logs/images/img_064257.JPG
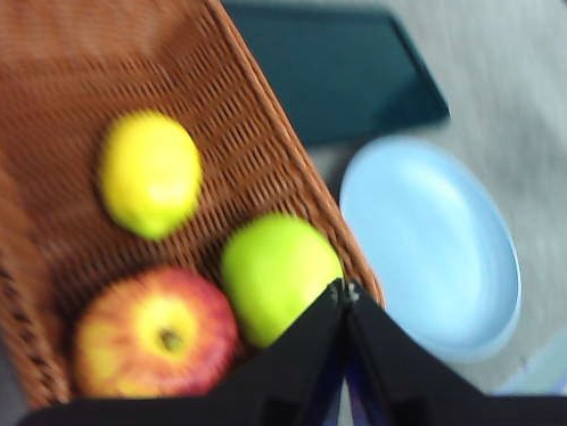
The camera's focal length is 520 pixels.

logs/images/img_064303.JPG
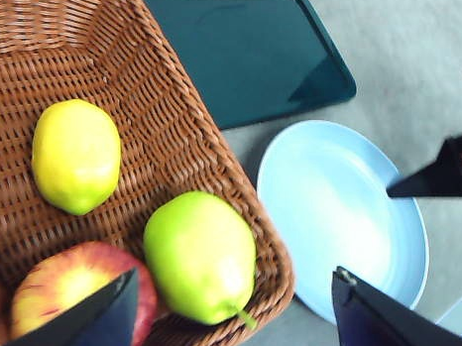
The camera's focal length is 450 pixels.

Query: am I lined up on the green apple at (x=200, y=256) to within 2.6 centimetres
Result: no
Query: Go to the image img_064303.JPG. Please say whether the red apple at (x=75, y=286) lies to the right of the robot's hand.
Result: no
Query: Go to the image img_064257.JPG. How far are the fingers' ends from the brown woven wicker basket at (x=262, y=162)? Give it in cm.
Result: Roughly 24.3 centimetres.
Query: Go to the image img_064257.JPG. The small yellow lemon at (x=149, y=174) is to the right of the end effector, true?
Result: no
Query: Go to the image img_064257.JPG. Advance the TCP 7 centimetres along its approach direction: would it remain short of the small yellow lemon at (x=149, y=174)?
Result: yes
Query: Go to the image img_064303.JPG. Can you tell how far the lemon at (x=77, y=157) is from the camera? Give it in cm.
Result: 27.6 centimetres or so.
